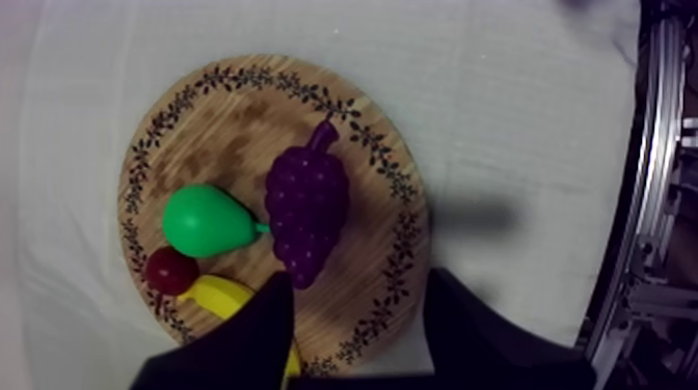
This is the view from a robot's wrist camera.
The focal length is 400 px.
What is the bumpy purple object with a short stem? A toy bunch of grapes
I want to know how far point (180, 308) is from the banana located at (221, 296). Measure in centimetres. around 8.3 cm
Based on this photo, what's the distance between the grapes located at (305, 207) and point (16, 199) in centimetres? around 48.2 cm
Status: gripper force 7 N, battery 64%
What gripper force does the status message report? 7 N
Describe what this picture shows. Seen from above between dark gripper fingers, toy fruits including a green pear, purple grapes, a yellow banana and a small red fruit rest on a round wooden board with a leafy border, on a white surface.
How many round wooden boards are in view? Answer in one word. One
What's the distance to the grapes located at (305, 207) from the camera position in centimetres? around 30.8 cm
